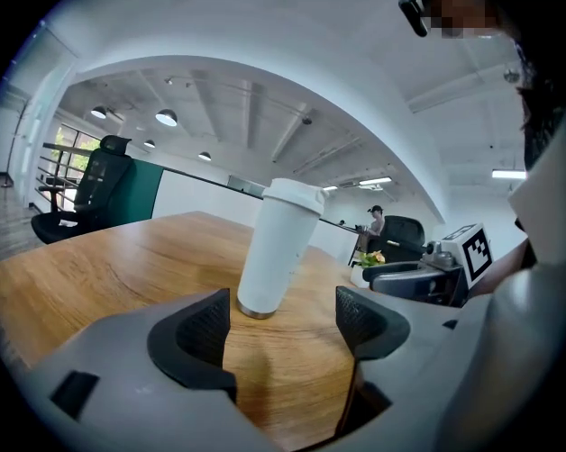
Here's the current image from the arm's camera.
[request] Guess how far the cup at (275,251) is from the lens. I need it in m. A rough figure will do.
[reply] About 0.17 m from the camera.
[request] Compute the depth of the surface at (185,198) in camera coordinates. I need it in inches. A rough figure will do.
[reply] It's 34 in away.
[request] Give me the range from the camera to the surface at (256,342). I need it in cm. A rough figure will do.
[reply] I'd estimate 14 cm.
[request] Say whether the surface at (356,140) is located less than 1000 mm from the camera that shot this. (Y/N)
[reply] N.
